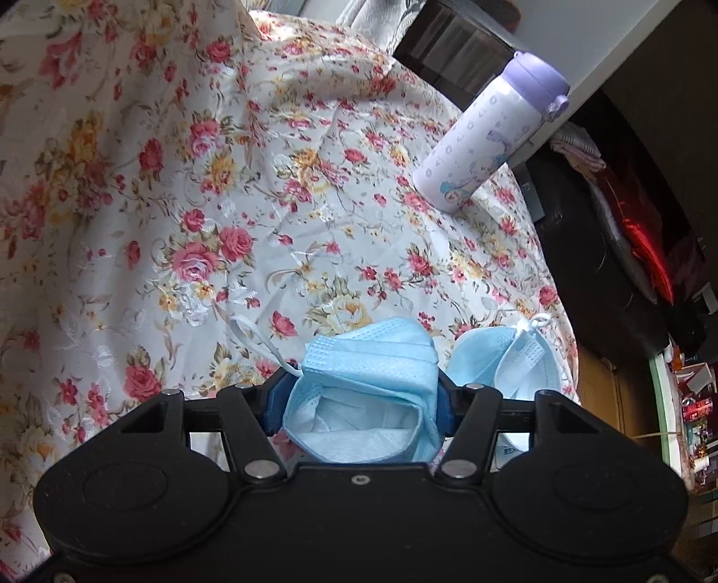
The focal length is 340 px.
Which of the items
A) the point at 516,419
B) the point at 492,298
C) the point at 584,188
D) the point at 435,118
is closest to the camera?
the point at 516,419

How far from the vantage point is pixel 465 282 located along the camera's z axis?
0.915ft

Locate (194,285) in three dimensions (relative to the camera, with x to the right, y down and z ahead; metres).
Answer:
(-0.094, -0.004, 0.172)

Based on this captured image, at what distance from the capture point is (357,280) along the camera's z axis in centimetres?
22.7

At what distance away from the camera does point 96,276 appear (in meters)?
0.131

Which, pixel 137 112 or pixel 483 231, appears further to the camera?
pixel 483 231

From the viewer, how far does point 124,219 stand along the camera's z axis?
145mm

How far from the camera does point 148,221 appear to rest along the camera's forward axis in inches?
6.46

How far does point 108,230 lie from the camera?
0.138 meters

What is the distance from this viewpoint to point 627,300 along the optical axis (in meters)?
0.885

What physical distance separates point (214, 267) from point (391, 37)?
0.650m

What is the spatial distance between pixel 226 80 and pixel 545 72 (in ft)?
0.840

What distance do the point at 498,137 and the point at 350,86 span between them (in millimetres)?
200

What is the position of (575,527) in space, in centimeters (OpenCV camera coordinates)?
(3.7, 4.0, 3.8)

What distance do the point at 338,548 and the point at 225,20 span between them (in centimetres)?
31.5

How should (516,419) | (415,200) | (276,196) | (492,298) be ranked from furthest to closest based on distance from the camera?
(415,200) → (492,298) → (276,196) → (516,419)

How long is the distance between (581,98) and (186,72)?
1114 millimetres

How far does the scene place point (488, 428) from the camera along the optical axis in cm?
7.3

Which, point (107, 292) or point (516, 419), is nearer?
point (516, 419)

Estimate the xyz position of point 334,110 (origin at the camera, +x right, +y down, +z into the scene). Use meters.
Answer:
(-0.030, -0.201, 0.331)

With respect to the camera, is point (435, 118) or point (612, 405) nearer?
point (435, 118)

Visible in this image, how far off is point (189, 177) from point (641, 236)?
1.103 metres

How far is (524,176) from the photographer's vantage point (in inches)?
37.13
